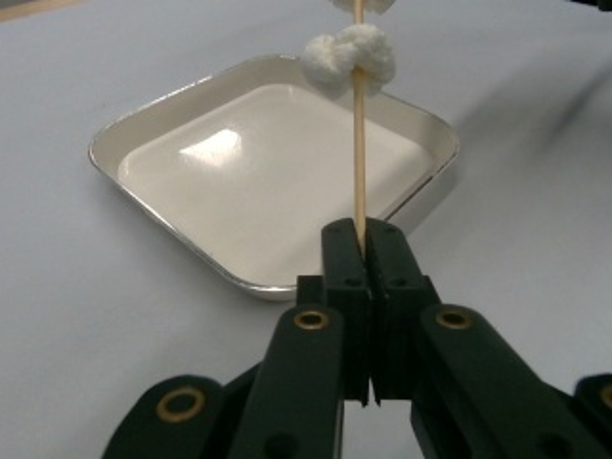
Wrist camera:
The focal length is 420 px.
point 81,33 to the white marshmallow @ 350,56 straight line (cm)	30.1
range to point 161,280 (cm)	17.7
point 477,358 distance from viewpoint (cm)	6.1
the white marshmallow @ 350,56 depth estimate (cm)	14.3
point 484,37 distance to camera (cm)	35.2
